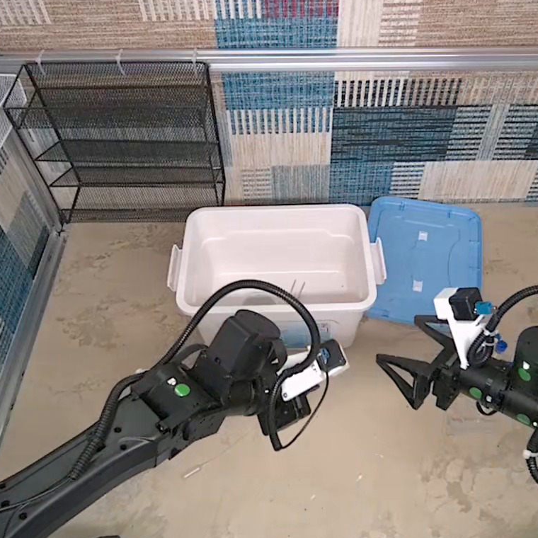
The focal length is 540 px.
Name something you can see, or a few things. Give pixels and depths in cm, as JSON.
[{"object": "black wire shelf rack", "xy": [105, 138], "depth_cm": 111.7}, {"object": "clear glass stirring rod", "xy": [197, 469], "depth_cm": 86.1}]
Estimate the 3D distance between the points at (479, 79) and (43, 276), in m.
1.002
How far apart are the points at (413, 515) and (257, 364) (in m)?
0.419
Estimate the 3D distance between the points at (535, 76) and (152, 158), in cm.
79.5
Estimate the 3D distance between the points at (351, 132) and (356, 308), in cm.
43.9
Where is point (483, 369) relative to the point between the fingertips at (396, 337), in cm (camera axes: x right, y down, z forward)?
8.5, 2.5, -8.9
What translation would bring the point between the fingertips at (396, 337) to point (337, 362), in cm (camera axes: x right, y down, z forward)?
-8.7, 1.8, -8.9
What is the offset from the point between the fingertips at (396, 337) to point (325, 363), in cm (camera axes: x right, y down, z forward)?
-10.2, 1.9, -8.8
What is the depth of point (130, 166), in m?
1.176
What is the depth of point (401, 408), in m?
0.931
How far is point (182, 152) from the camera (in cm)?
114.8
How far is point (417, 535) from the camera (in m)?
0.801
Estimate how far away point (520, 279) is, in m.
1.115
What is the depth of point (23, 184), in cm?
114.6
